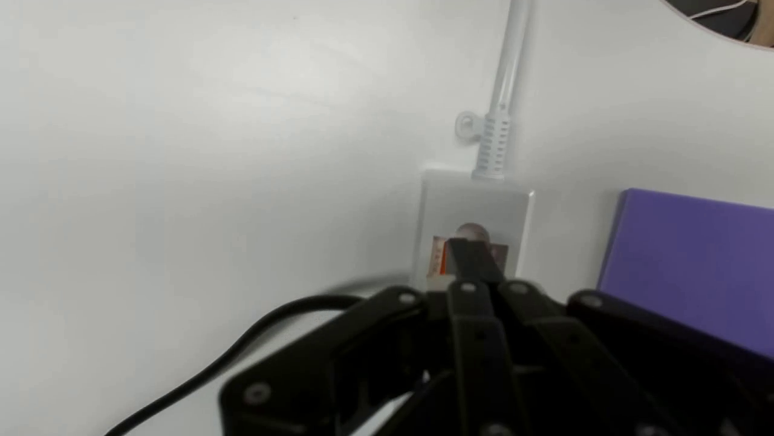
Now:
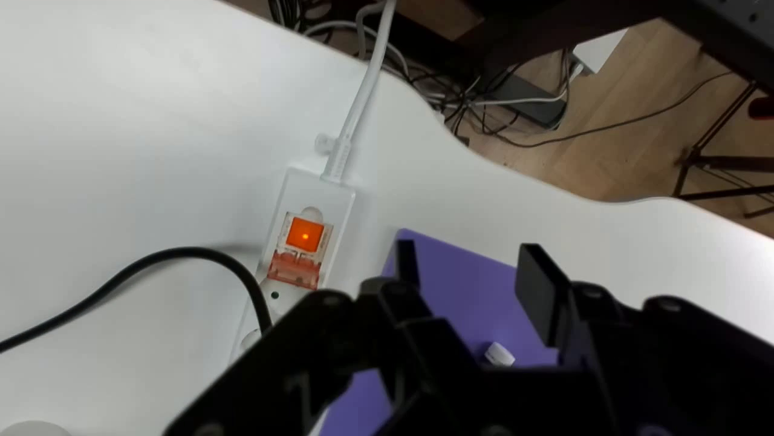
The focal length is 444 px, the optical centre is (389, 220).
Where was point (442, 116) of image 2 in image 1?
hidden
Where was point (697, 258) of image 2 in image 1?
out of view
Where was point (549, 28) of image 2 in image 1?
out of view
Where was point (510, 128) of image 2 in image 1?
hidden
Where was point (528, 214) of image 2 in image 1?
out of view
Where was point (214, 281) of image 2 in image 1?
hidden
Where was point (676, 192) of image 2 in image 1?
out of view
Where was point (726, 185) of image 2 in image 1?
out of view
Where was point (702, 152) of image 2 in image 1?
out of view
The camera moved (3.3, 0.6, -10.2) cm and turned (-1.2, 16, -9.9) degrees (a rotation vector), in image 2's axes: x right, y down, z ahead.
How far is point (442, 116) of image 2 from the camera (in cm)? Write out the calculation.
In image 1: hidden, so can't triangulate
Depth by eye ≈ 103.3 cm
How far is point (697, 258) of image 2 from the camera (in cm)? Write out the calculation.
In image 1: out of view, so can't triangulate
Depth by eye ≈ 39.6 cm
